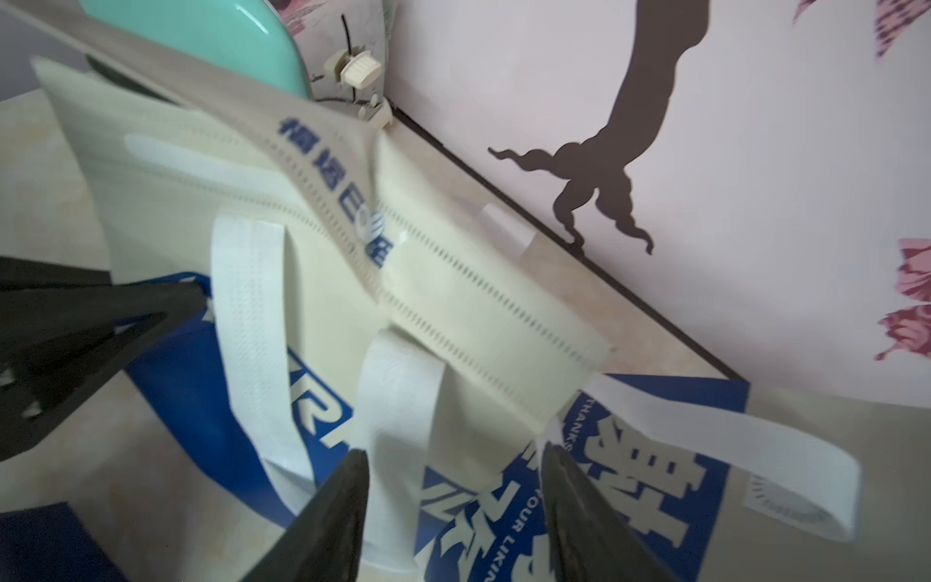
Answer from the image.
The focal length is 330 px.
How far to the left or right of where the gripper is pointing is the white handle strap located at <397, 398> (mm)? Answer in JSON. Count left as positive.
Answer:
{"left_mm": 18}
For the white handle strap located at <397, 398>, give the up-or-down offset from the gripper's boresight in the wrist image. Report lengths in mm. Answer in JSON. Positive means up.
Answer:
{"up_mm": 11}
